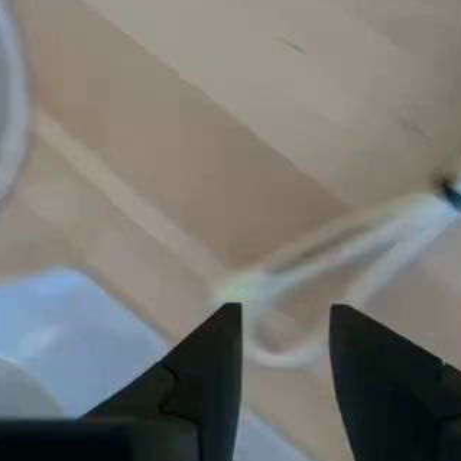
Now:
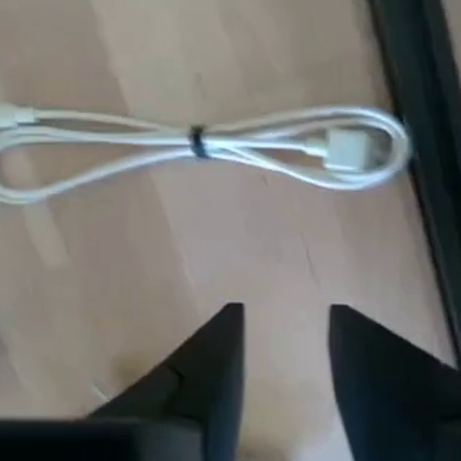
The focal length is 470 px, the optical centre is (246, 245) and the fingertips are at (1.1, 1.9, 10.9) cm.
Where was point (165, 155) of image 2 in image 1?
[424, 235]
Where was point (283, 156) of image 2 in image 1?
out of view
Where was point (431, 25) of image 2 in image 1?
out of view
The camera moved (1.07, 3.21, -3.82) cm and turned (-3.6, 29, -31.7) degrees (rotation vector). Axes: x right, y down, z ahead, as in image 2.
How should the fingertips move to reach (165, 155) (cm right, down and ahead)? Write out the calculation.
In image 1: (424, 235)
Lens distortion: small
Corrected for the turn = (424, 235) rotated by (3.6, -29, 31.7) degrees = (177, 234)
Parallax in y = 234 - 155 = 79 px
Pixels from centre = 234 - 245 = -11 px
Depth = (focal length · move down - pixels from centre · move ahead) / parallax = (470 · 3.21 - (-11) · (-3.82)) / 79 = (1508.7 - 42.02) / 79 = 1466.68 / 79 = 18.6 cm
Right of the camera = (x - centre x) · depth / focal length = (165 - 246) · 18.6 / 470 = -3.2 cm
Down from the camera = (y - centre y) · depth / focal length = (155 - 245) · 18.6 / 470 = -3.6 cm
Offset = (right, down, depth) - fingertips = (-3.2, -3.6, 18.6) - (1.1, 1.9, 10.9) = (-4.3, -5.5, 7.7) cm
Between the fingers? no
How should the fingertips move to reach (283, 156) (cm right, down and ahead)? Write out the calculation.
In image 1: out of view, so can't triangulate
Depth by eye ≈ 18.8 cm
Right of the camera = (x - centre x) · depth / focal length = (283 - 246) · 18.8 / 470 = 1.5 cm
Down from the camera = (y - centre y) · depth / focal length = (156 - 245) · 18.8 / 470 = -3.6 cm
Offset = (right, down, depth) - fingertips = (1.5, -3.6, 18.8) - (1.1, 1.9, 10.9) = (0.4, -5.5, 7.9) cm
Between the fingers? no
